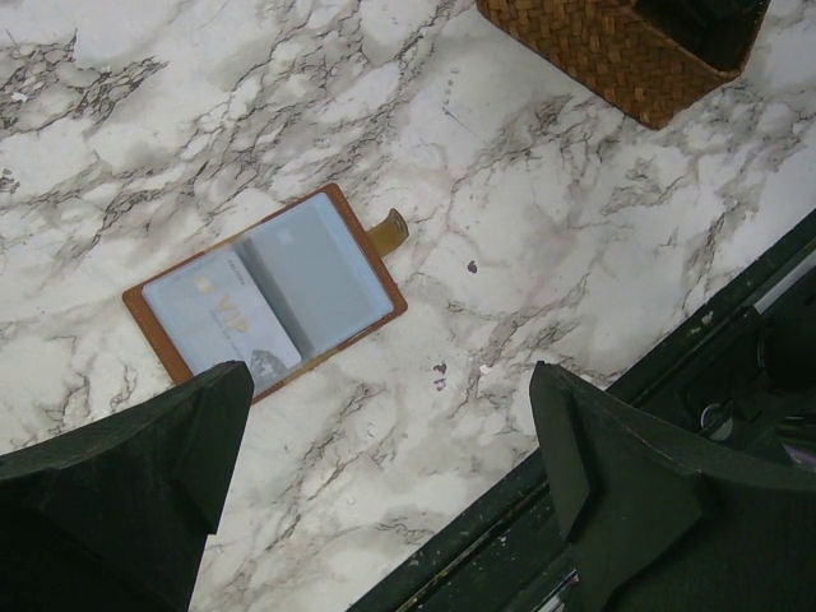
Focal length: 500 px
The remaining forward travel before the fingers are even with the wallet is 14.2 cm.
The side offset from the fingertips to the wallet works out to 7.6 cm to the left.
